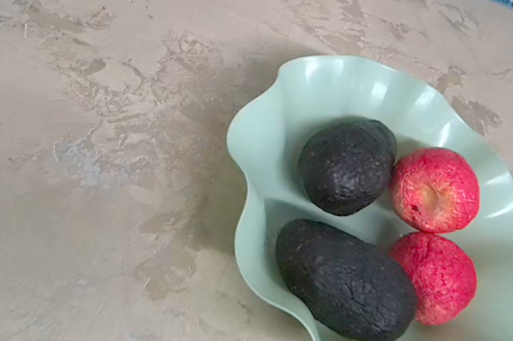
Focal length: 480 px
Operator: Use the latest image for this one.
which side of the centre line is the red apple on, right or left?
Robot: right
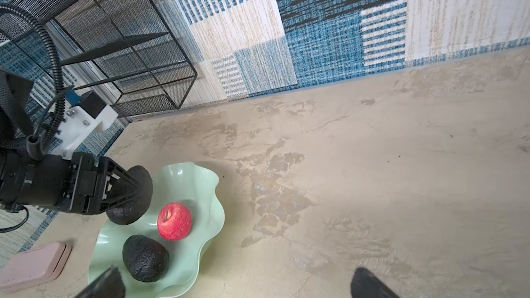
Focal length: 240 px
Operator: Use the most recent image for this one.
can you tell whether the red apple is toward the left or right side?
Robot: left
